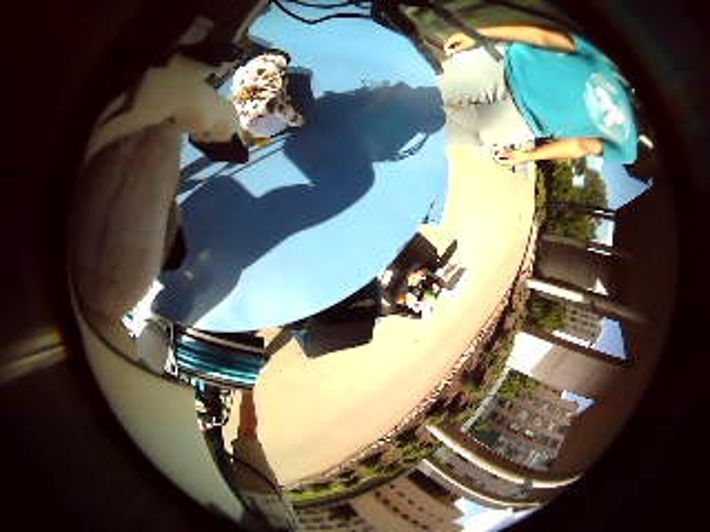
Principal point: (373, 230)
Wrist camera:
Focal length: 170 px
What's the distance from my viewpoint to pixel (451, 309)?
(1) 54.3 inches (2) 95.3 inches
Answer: (2)
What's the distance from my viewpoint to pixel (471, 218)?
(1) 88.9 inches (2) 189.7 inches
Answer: (1)
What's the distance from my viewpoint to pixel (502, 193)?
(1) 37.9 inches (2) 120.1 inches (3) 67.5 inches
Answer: (2)
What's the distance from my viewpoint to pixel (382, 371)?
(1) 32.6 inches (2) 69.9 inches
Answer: (2)
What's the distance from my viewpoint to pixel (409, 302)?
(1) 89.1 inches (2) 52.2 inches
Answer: (2)
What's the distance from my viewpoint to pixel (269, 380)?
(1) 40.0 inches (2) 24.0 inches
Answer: (1)
